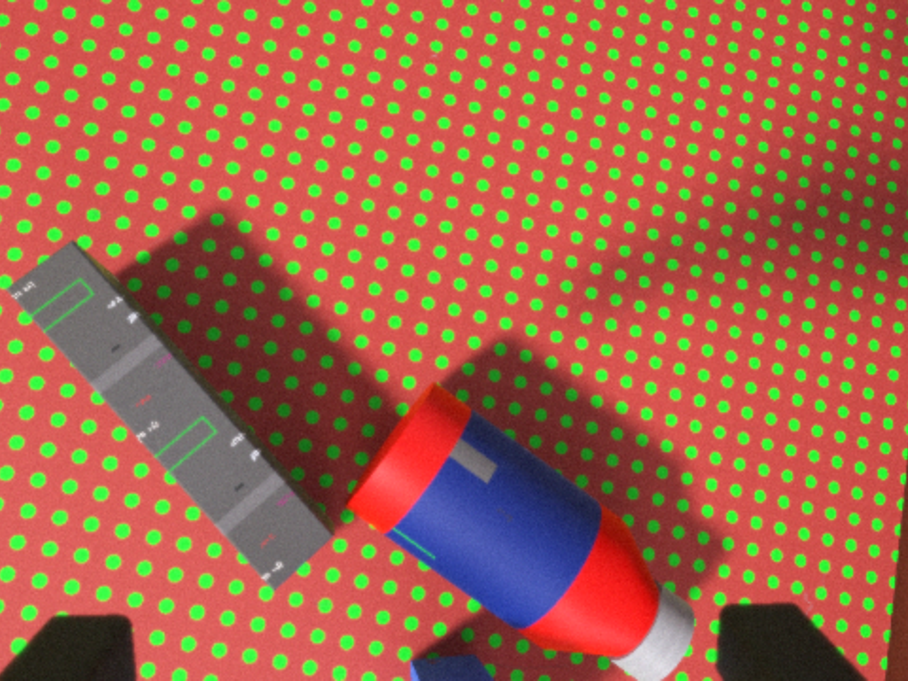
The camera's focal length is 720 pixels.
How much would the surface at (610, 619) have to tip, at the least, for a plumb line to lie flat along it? Approximately 59°.
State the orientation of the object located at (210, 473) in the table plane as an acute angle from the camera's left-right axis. Approximately 47°.
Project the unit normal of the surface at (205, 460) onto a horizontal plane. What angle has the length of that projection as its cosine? Approximately 90°.
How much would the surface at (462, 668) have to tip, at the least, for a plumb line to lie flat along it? Approximately 0°.
